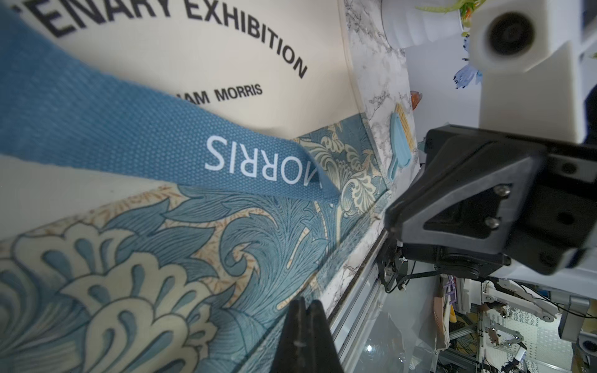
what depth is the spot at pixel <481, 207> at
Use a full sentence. Seen from the camera, the spot at pixel <481, 207> lies at a depth of 11.9 cm.
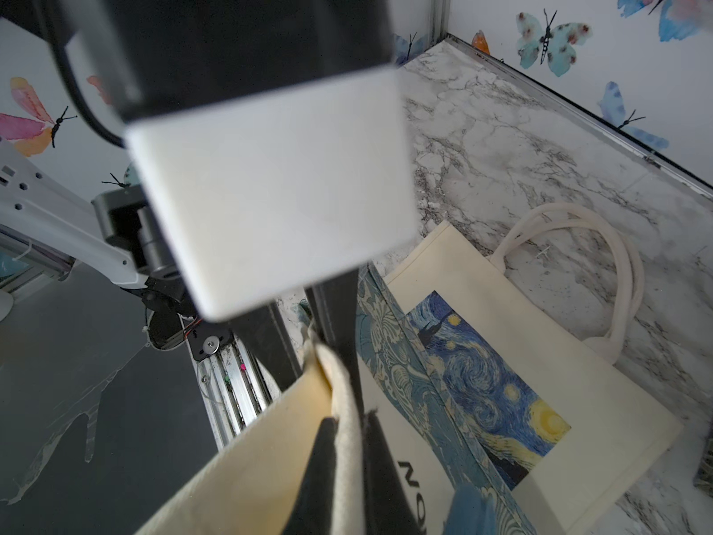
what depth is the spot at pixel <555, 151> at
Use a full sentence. Seen from the camera, the spot at pixel <555, 151> lies at a depth of 55.9 cm.
